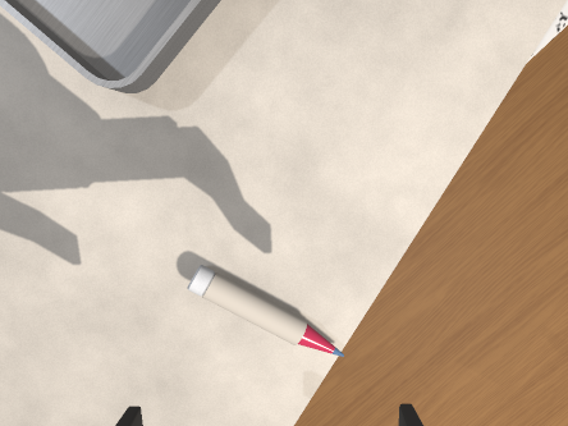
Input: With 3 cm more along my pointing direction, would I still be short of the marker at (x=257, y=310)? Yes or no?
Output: Yes
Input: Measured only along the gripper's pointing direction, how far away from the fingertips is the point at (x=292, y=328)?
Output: 6.4 cm
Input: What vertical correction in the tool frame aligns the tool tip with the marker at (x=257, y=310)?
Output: Up by 1.3 cm
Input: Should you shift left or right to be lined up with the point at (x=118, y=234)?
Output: Left
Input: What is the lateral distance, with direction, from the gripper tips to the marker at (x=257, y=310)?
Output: Left by 1.0 cm
